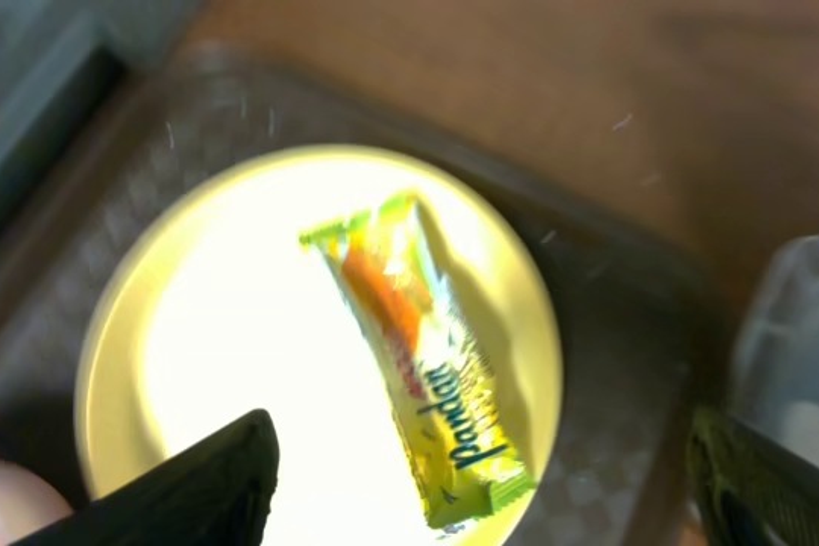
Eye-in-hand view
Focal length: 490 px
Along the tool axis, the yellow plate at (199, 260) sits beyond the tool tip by 12.2 cm.
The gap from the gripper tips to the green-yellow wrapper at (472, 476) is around 9.6 cm.
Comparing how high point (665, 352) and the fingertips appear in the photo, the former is higher.
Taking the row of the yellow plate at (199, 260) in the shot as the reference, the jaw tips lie below it.
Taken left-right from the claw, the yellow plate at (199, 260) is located 11.9 cm left.
